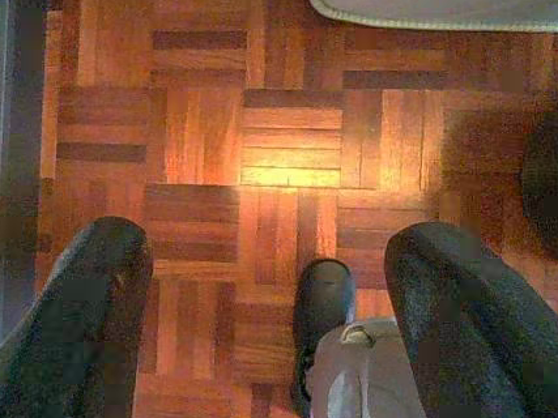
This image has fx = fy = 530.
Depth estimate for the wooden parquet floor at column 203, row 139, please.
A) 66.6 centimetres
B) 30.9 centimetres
A
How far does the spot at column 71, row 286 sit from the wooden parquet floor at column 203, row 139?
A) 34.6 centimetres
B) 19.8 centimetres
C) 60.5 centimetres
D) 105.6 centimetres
C
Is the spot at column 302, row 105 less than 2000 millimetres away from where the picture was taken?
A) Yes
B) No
A
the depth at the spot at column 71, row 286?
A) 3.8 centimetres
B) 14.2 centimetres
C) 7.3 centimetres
C
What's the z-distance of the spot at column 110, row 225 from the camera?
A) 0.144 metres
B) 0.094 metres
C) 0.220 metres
B
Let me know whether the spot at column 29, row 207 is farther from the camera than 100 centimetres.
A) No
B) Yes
A
